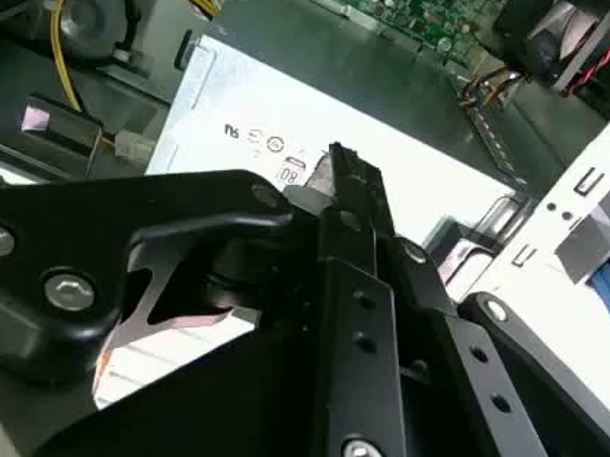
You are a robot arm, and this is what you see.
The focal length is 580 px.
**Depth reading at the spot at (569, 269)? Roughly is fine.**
Looks like 40 cm.

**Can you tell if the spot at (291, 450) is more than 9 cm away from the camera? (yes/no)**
No

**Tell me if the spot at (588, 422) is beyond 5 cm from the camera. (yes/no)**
Yes

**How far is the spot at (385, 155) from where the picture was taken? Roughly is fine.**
It's about 22 cm away.

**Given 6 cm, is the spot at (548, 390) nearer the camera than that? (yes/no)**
No

